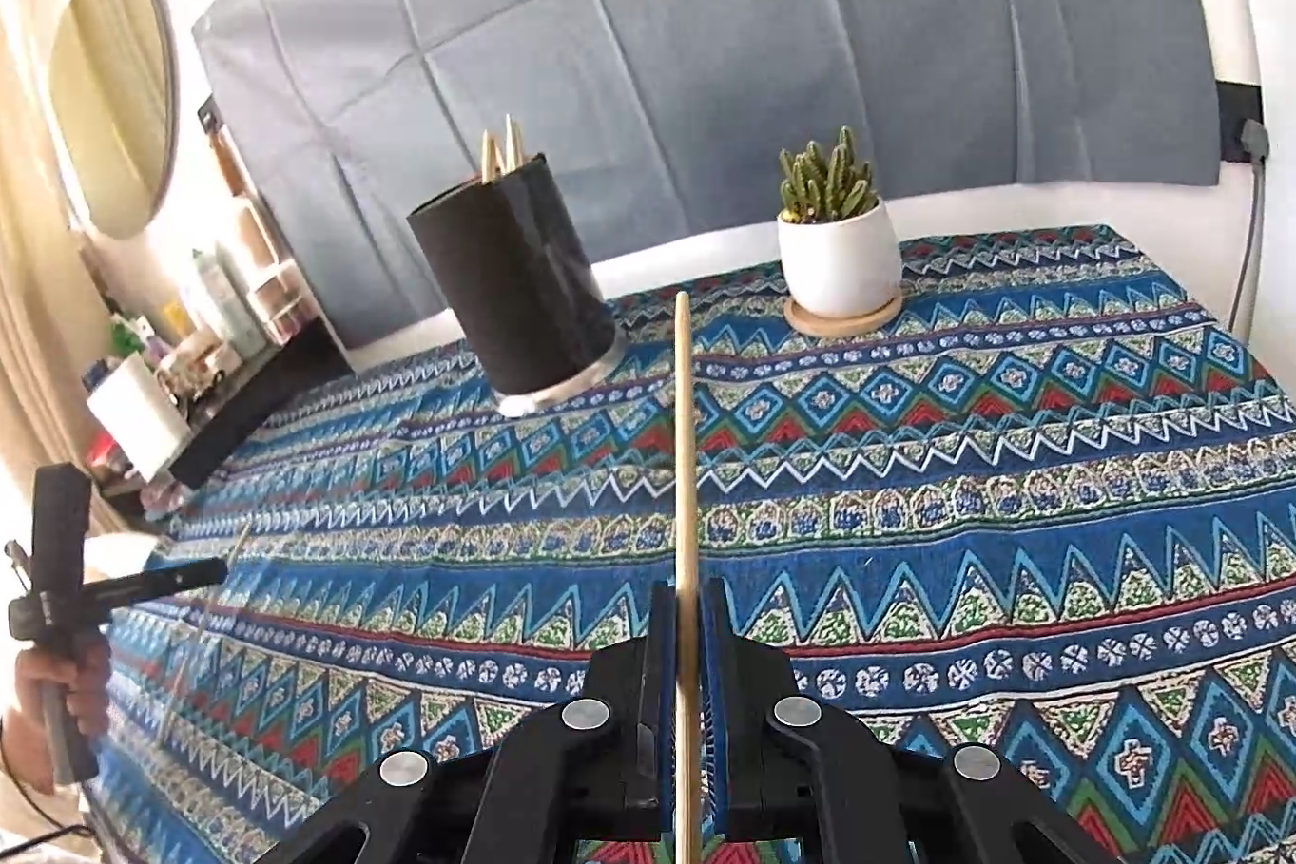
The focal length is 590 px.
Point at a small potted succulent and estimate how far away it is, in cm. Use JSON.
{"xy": [842, 266], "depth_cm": 33.1}
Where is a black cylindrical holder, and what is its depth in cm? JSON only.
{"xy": [504, 253], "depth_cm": 35.3}
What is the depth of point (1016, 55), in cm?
36.7
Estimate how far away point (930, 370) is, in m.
0.30
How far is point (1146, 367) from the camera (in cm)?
24.3
